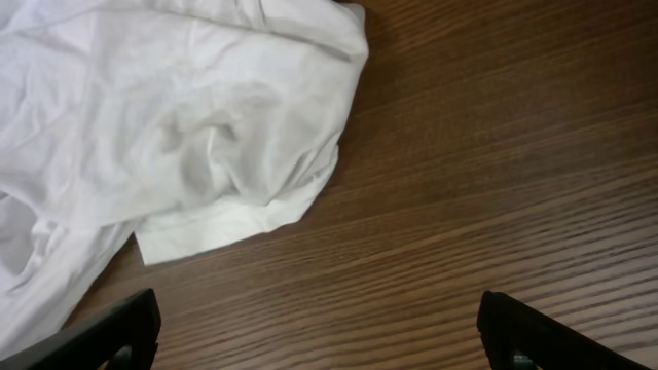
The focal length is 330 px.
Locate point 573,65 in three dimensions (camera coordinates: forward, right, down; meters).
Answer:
(0.200, 0.150, -0.072)

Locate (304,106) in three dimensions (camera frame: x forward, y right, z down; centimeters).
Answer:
(20.8, -1.3, -4.8)

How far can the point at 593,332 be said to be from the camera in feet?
0.691

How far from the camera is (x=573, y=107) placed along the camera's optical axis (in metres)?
0.202

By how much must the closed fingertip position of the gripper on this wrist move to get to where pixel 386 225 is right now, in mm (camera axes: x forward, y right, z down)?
(129, 41, -7)

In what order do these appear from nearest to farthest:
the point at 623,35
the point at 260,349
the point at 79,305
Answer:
1. the point at 623,35
2. the point at 260,349
3. the point at 79,305

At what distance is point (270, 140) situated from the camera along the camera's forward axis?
21.2 cm

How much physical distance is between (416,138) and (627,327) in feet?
0.580

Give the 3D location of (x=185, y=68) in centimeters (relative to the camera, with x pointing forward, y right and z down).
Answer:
(22.7, -9.6, -7.9)

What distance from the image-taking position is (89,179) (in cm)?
24.3

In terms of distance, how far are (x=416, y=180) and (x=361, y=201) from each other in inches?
1.54

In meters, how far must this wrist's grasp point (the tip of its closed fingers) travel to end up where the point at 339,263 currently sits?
0.138

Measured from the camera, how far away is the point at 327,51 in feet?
0.664

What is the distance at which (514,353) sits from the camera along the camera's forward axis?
81mm

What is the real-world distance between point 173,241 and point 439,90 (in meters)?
0.215

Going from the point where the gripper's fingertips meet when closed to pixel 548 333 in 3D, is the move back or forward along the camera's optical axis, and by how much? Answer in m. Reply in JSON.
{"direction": "back", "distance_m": 0.027}

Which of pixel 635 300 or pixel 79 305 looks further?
pixel 79 305

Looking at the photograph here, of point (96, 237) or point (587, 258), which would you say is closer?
point (587, 258)

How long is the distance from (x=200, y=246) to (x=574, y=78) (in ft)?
0.886

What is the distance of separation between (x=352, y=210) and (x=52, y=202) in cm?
23.0

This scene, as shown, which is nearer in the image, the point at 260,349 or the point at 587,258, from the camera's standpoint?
the point at 587,258

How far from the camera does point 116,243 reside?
0.251 metres

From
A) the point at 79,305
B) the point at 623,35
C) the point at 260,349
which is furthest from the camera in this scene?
the point at 79,305

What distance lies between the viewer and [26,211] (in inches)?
10.31

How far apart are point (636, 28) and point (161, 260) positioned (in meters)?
0.344

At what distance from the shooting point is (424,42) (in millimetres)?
212

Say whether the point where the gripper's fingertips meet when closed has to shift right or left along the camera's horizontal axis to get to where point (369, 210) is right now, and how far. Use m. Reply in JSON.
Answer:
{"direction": "right", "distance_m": 0.030}
